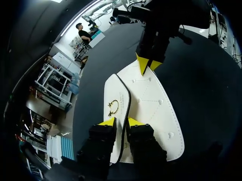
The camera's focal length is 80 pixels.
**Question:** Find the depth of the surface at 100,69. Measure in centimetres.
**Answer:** approx. 42.9cm

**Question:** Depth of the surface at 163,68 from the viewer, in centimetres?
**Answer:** approx. 18.8cm

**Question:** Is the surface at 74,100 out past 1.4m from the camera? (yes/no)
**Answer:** yes

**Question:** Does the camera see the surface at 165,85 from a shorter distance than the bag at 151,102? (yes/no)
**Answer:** no

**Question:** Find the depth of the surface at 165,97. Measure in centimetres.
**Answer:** approx. 10.6cm

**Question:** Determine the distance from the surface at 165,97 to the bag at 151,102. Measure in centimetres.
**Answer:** approx. 2.5cm

